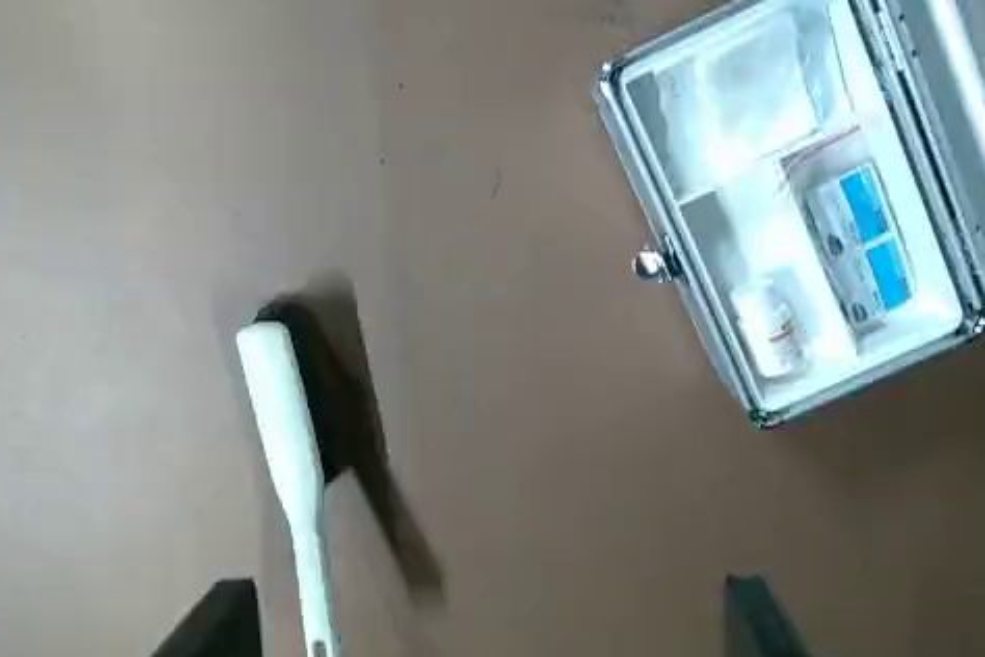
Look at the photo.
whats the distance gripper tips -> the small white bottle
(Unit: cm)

around 39 cm

